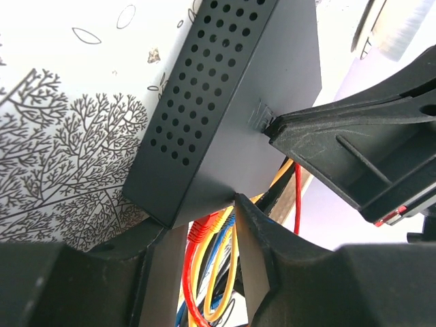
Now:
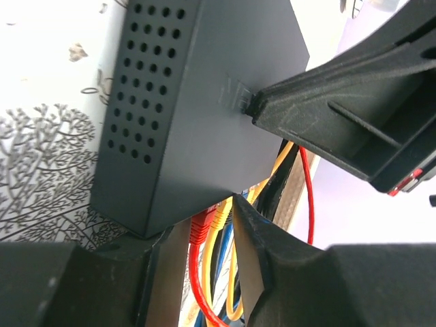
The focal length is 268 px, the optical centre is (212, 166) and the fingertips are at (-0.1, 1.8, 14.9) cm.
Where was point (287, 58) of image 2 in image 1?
[304, 88]
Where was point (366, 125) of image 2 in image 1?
[365, 160]
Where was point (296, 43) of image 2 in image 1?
[315, 76]
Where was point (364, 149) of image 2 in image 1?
[359, 181]
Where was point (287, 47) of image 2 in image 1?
[308, 79]
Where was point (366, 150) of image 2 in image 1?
[361, 182]
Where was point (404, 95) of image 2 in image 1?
[399, 139]
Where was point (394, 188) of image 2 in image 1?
[379, 220]
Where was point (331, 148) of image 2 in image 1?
[331, 175]
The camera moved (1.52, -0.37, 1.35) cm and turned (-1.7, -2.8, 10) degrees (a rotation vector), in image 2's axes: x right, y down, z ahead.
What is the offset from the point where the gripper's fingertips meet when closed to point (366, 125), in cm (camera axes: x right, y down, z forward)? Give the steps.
Same point in image 1: (365, 160)
Lens distortion: small
Without the rotation = (365, 160) rotated by (1.7, 2.8, -10) degrees = (379, 123)
Shift in x = 379 - 366 = 13 px
Pixels from centre = 379 - 212 = 167 px
Depth = (focal length × move right - pixels from centre × move ahead) / shift = (268 × 1.52 - 167 × 1.35) / 13 = (407.36 - 225.45) / 13 = 181.91 / 13 = 14.0 cm
Right of the camera = (x - centre x) × depth / focal length = (366 - 212) × 14.0 / 268 = 8.0 cm
Down from the camera = (y - centre y) × depth / focal length = (125 - 166) × 14.0 / 268 = -2.1 cm
Offset = (right, down, depth) - fingertips = (8.0, -2.1, 14.0) - (-0.1, 1.8, 14.9) = (8.1, -3.9, -0.9) cm
Between the fingers? no
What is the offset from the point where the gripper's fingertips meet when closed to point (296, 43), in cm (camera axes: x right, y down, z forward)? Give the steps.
Same point in image 1: (315, 76)
Lens distortion: small
Without the rotation = (315, 76) rotated by (1.7, 2.8, -10) degrees = (313, 47)
Shift in x = 313 - 296 = 17 px
Pixels from centre = 313 - 212 = 101 px
Depth = (focal length × move right - pixels from centre × move ahead) / shift = (268 × 1.52 - 101 × 1.35) / 17 = (407.36 - 136.35) / 17 = 271.01 / 17 = 15.9 cm
Right of the camera = (x - centre x) × depth / focal length = (296 - 212) × 15.9 / 268 = 5.0 cm
Down from the camera = (y - centre y) × depth / focal length = (43 - 166) × 15.9 / 268 = -7.3 cm
Offset = (right, down, depth) - fingertips = (5.0, -7.3, 15.9) - (-0.1, 1.8, 14.9) = (5.1, -9.1, 1.0) cm
Between the fingers? no
